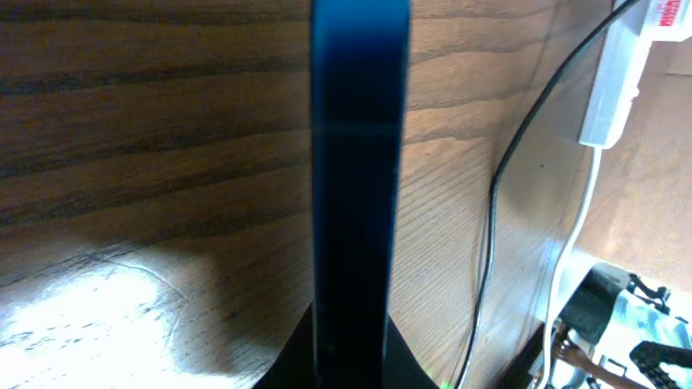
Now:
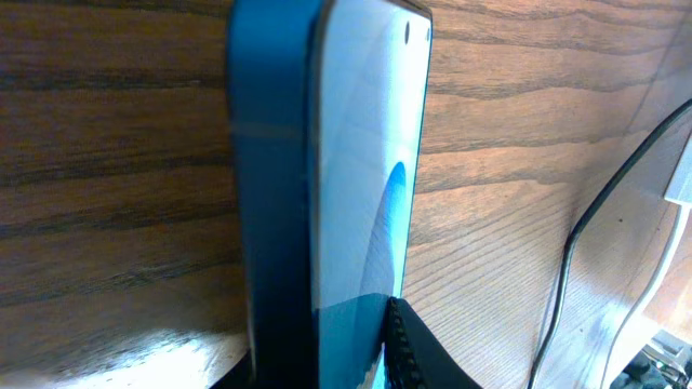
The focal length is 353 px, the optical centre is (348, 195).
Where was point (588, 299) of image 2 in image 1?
[524, 240]
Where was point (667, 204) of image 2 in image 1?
[583, 148]
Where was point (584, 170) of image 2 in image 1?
[498, 124]
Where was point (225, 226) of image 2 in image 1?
[165, 205]
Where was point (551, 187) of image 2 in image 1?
[470, 142]
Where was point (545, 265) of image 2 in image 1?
[477, 212]
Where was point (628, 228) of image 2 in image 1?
[550, 172]
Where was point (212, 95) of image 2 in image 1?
[133, 90]
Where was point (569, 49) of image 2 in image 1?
[464, 17]
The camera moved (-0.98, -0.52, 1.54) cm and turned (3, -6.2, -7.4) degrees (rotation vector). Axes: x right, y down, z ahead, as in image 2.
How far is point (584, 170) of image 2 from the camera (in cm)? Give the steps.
Match in image 1: (498, 124)
Lens distortion: small
With the camera's turn undone = (498, 124) rotated by (-3, 6.2, 7.4) degrees = (551, 163)
Shift in x = 551 - 584 = -33 px
Pixels from centre = 551 - 348 = 203 px
Depth = (focal length * move right - pixels from centre * move ahead) / shift = (353 * (-0.98) - 203 * 1.54) / (-33) = (-345.94 - 312.62) / (-33) = -658.56 / (-33) = 20.0 cm
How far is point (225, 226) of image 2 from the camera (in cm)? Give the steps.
Match in image 1: (165, 205)
Lens distortion: small
With the camera's turn undone = (165, 205) rotated by (-3, 6.2, 7.4) degrees = (210, 202)
Shift in y = 202 - 226 = -24 px
Pixels from centre = 202 - 195 = 7 px
Depth = (focal length * move down - pixels from centre * move ahead) / shift = (353 * (-0.52) - 7 * 1.54) / (-24) = (-183.56 - 10.78) / (-24) = -194.34 / (-24) = 8.1 cm
